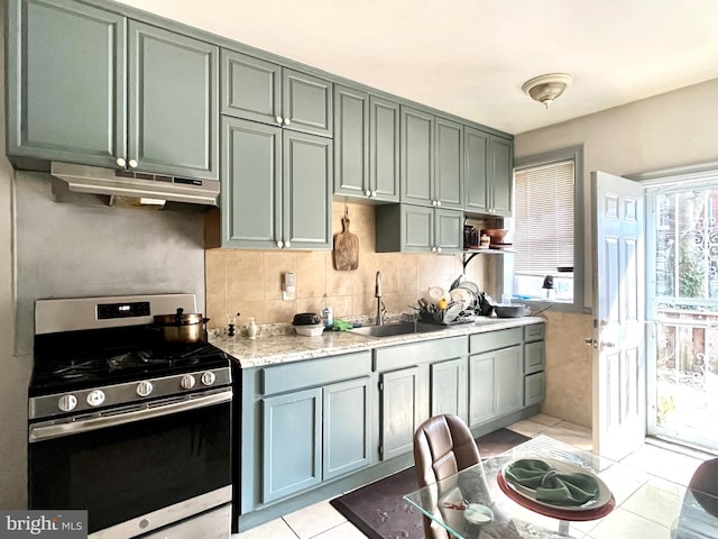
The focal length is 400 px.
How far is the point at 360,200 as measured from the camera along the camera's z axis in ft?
9.53

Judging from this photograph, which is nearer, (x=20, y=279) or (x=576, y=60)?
(x=20, y=279)

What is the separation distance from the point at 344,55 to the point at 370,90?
47 centimetres

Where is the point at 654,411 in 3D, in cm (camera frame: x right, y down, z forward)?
(231, 111, 311)

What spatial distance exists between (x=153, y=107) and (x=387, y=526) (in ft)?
7.96

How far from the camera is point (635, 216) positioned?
2.94 meters

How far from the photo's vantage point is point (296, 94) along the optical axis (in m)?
2.44

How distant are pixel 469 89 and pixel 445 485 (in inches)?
99.5

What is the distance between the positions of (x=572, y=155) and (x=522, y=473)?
2959mm

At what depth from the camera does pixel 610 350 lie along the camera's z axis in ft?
8.74

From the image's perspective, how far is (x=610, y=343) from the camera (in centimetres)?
264

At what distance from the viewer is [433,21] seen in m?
2.01

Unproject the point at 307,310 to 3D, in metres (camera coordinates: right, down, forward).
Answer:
(-0.37, 0.29, 2.85)

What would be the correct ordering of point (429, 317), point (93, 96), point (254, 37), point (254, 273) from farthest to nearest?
point (429, 317) > point (254, 273) > point (254, 37) > point (93, 96)

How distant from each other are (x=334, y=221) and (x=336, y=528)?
1.96m

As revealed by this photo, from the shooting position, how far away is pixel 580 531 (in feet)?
3.83

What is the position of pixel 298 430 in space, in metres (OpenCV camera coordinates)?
(-0.32, 0.86, 2.13)

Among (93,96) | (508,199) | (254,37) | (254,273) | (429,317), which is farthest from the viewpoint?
(508,199)

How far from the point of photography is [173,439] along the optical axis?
1.74 metres

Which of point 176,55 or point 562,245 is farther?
point 562,245

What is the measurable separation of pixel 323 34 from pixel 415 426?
243 centimetres

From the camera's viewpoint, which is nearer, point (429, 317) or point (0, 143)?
point (0, 143)

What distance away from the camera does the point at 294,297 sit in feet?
9.14
